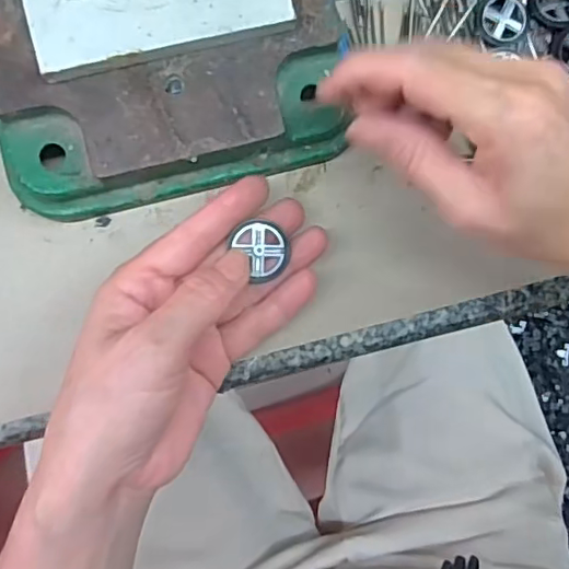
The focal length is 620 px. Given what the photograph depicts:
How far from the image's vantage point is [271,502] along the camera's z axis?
1.694ft

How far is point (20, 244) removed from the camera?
0.974 feet

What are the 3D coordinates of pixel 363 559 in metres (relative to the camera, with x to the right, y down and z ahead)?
(0.056, 0.192, 0.443)

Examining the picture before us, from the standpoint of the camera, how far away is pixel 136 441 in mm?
237

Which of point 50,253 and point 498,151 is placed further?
point 50,253

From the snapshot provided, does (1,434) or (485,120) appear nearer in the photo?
(485,120)

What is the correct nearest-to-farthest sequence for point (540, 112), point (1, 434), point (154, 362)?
point (540, 112) < point (154, 362) < point (1, 434)

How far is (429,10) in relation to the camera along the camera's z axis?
309 mm

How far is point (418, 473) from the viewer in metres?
0.483

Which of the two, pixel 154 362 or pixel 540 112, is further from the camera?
pixel 154 362

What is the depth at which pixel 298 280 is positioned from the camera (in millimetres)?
278

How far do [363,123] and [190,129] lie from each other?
7.6cm

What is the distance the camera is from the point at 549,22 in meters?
0.302

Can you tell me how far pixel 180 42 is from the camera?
253 millimetres

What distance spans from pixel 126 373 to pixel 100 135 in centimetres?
10.2

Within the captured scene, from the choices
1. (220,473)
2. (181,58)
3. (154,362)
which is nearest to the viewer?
(154,362)

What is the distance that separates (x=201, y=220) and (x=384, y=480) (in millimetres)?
316

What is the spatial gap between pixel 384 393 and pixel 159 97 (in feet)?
1.143

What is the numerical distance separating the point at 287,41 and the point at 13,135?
126 millimetres

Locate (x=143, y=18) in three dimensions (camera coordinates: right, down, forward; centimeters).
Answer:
(-5.8, -10.9, 25.1)

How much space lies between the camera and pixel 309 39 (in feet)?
0.878

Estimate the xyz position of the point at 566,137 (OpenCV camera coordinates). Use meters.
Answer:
(0.094, -0.049, 0.202)

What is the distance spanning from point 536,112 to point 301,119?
114 mm
